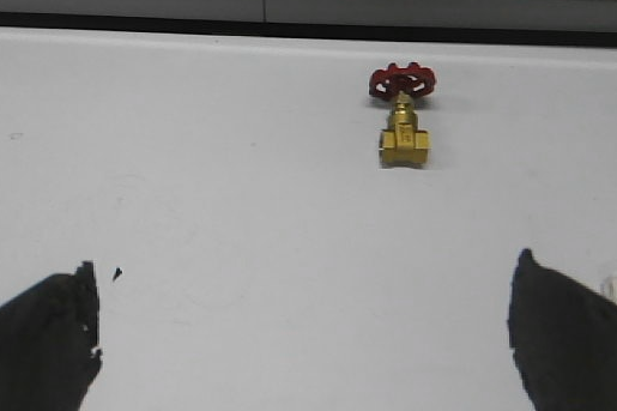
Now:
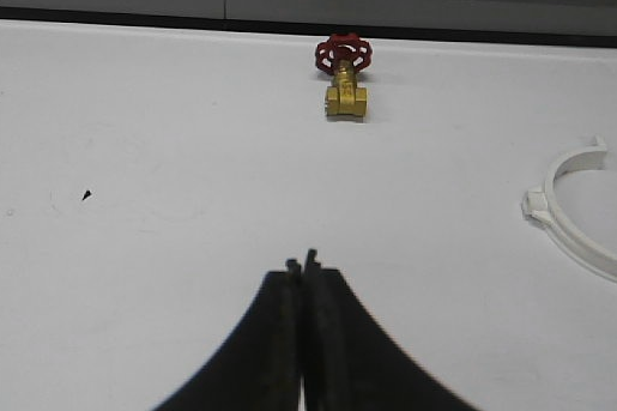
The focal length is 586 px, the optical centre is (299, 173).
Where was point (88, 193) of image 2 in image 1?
[118, 271]
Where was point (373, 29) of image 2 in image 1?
[438, 31]
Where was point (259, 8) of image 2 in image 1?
[304, 14]
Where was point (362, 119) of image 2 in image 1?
[422, 166]
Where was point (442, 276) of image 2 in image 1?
[512, 391]
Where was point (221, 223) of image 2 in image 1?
[263, 315]
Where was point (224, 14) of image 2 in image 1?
[264, 18]
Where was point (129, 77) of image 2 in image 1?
[160, 109]
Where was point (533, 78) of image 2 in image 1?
out of view
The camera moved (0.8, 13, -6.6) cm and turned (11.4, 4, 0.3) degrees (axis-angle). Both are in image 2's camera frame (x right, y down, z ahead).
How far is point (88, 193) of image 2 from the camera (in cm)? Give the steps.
Same point in image 1: (118, 271)
Lens distortion: small
Corrected for the turn = (118, 271) rotated by (-11.4, -4, -0.3) degrees = (61, 402)
Disparity in y = 402 - 193 = 209 px
Pixels from centre = 402 - 173 = 229 px
Depth = (focal length · move down - pixels from centre · move ahead) / disparity = (586 · 13 - 229 · (-6.6)) / 209 = (7618 - (-1511.4)) / 209 = 9129.4 / 209 = 43.7 cm
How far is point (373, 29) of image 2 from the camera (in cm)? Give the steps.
Same point in image 1: (438, 31)
Lens distortion: small
Corrected for the turn = (438, 31) rotated by (-11.4, -4, -0.3) degrees = (392, 151)
Disparity in y = 151 - 29 = 122 px
Pixels from centre = 151 - 173 = -22 px
Depth = (focal length · move down - pixels from centre · move ahead) / disparity = (586 · 13 - (-22) · (-6.6)) / 122 = (7618 - 145.2) / 122 = 7472.8 / 122 = 61.3 cm
